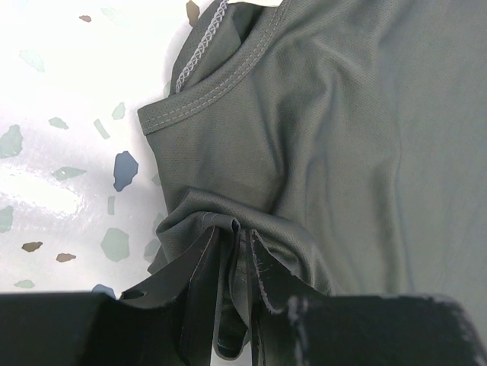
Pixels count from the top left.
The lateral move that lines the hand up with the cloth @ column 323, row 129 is 2.2 in to the right.
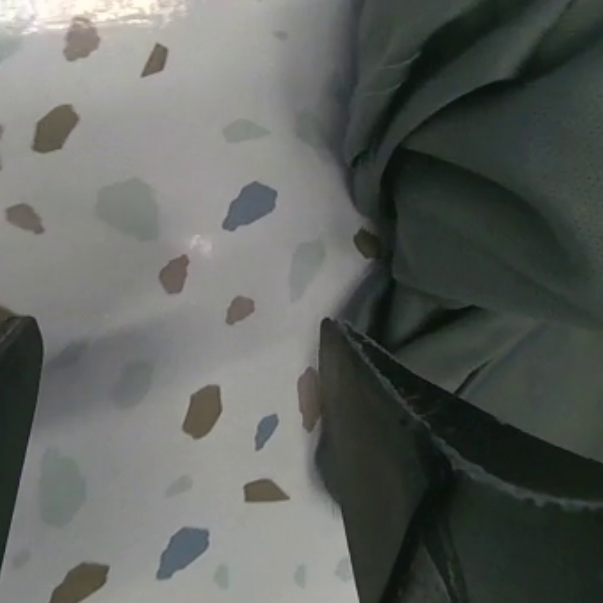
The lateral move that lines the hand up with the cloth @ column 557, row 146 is 3.4 in to the right.
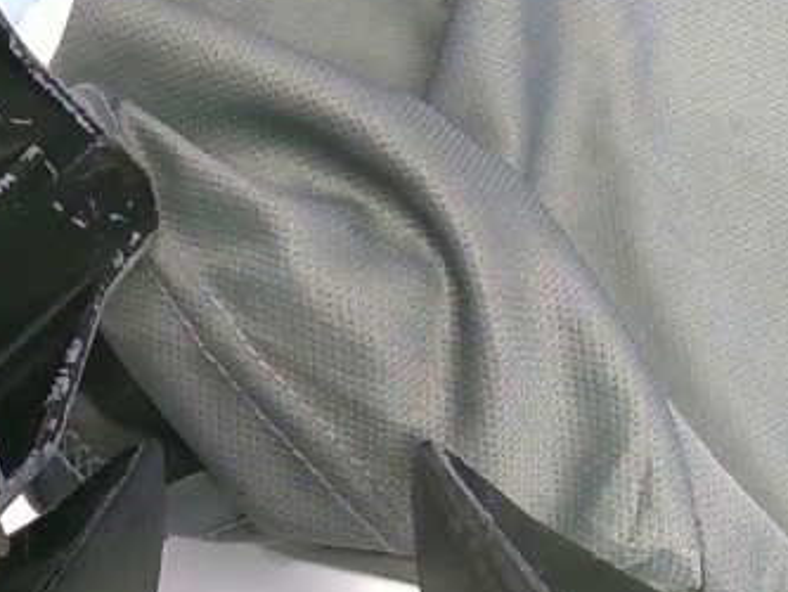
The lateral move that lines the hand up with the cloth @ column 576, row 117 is 2.2 in to the right.
